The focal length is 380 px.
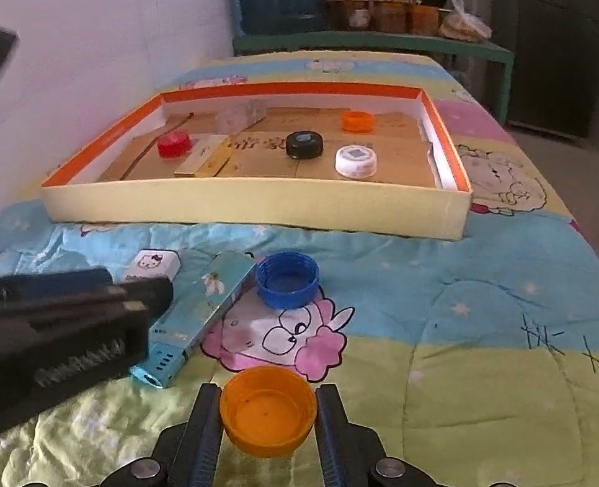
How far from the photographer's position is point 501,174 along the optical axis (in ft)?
0.94

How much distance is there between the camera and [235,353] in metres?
0.16

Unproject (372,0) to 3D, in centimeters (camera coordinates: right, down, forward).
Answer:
(22.4, -71.9, 95.1)

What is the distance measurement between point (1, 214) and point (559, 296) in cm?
45.2

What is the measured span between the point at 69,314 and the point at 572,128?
2.43m

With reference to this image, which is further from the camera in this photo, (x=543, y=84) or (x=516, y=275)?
(x=543, y=84)

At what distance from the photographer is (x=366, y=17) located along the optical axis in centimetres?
97.8

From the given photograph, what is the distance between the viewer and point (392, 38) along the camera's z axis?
0.94 meters

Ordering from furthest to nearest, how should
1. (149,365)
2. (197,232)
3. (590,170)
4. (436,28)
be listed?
(590,170) > (436,28) > (197,232) > (149,365)

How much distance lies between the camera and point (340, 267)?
20.0 centimetres

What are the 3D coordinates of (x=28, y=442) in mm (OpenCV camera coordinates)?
(-120, 84, 121)

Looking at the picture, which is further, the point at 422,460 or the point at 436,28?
the point at 436,28

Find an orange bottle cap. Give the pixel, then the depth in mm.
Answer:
(268, 417), 107 mm

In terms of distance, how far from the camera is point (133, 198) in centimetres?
23.2

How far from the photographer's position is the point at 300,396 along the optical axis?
0.11 metres

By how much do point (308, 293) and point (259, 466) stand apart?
0.08 m

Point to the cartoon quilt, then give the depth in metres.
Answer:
(496,368), 0.146 metres

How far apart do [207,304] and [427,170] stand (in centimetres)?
19.6

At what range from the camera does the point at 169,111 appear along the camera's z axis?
424mm
